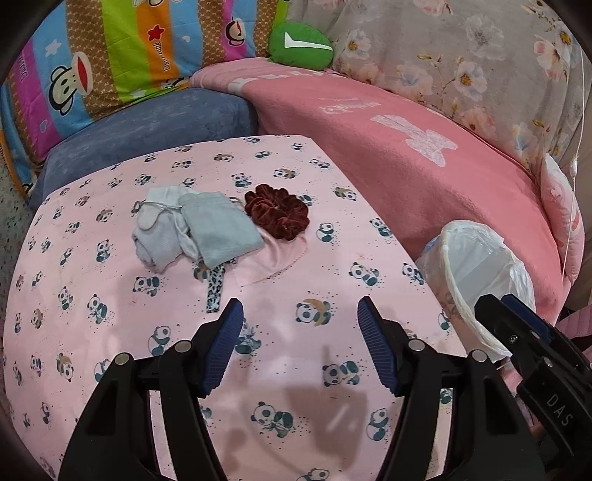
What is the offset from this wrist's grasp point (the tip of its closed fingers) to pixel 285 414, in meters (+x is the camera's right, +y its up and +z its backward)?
(-0.013, -0.107, -0.018)

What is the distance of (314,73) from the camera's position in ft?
2.594

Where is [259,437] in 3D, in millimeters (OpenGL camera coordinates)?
(-33, -157, -132)

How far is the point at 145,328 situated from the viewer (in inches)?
6.72

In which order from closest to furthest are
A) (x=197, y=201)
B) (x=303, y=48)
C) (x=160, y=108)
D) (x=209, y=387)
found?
(x=209, y=387), (x=197, y=201), (x=160, y=108), (x=303, y=48)

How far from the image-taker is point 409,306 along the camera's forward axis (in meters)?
0.227

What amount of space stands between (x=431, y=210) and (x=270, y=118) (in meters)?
0.499

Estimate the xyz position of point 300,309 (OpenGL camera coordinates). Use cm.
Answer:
(-0.1, -6.4, -21.1)

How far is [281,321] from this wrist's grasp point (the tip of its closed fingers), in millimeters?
82

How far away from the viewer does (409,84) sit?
76.9cm

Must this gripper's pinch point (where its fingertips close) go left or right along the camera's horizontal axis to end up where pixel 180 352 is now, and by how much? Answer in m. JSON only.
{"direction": "left", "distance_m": 0.045}

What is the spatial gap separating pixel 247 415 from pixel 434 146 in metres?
0.624

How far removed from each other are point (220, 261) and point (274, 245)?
0.063 metres

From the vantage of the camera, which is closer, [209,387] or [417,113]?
[209,387]

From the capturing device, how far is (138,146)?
42.2cm

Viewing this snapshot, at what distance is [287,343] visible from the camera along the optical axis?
0.189 metres

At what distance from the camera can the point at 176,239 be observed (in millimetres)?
208

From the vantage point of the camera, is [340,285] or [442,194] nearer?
[340,285]

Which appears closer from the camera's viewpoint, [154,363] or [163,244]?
[154,363]

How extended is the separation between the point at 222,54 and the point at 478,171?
1072mm

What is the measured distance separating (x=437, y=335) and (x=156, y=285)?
0.309 meters

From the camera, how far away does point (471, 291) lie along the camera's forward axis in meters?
0.387

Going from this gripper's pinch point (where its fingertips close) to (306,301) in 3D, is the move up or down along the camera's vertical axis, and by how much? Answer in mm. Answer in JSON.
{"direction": "down", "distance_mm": 23}

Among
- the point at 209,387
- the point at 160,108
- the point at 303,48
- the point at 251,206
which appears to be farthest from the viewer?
the point at 303,48

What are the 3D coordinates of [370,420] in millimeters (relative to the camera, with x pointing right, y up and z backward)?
(61, -157, -148)

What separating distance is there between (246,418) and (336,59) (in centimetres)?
136.0

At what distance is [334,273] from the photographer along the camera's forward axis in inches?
9.59
